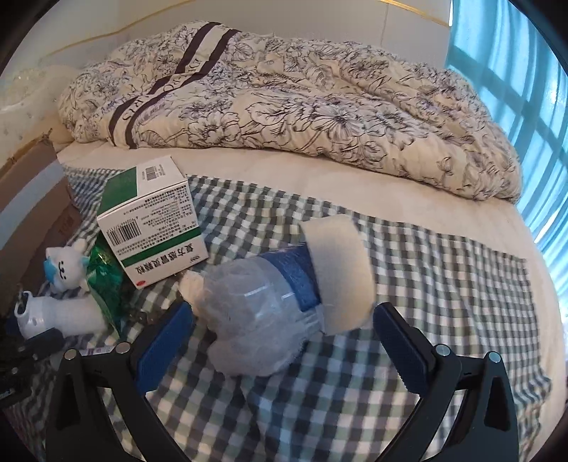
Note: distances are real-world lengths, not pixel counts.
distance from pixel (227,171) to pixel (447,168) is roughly 13.9 inches
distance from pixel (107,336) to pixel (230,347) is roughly 5.1 inches
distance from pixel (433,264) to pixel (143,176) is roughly 11.8 inches
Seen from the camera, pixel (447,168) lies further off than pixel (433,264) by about 2.7 inches.
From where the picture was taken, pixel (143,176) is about 6.0 inches away.
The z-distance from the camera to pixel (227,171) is 12.2 inches.
